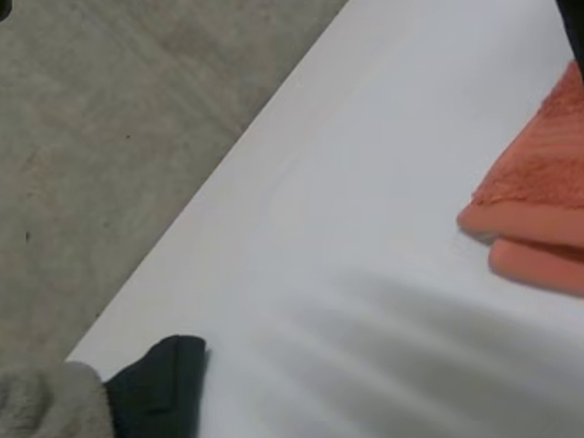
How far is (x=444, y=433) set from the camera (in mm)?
260

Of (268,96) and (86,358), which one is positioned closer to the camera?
(86,358)

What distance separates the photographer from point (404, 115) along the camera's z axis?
0.447 m

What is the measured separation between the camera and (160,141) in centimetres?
65.9

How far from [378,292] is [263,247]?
0.145 metres

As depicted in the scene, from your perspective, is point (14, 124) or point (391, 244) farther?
point (14, 124)

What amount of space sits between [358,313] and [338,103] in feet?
0.817

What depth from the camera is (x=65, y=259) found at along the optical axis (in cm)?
63.0

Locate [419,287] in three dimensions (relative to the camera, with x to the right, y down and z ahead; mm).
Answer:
(58, 31, 322)

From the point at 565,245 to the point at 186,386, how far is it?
0.713 feet

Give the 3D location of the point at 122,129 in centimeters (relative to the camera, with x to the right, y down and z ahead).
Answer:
(-16.2, -8.6, 64.1)

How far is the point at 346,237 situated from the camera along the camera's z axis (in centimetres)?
39.9

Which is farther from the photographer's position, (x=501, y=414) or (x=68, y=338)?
(x=68, y=338)

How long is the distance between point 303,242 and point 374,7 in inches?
12.19

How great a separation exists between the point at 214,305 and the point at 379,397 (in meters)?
0.196

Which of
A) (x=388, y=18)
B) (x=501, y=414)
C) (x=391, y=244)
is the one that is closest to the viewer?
(x=501, y=414)

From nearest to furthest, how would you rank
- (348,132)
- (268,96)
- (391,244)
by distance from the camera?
(391,244)
(348,132)
(268,96)

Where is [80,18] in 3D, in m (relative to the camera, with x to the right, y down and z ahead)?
(-0.196, -0.186, 0.611)

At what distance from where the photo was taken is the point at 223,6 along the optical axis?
672mm

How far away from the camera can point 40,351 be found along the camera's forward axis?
63.0 centimetres

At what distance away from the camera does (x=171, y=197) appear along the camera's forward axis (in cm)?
66.9

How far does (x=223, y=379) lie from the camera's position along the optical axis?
0.394m

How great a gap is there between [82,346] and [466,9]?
0.437 meters
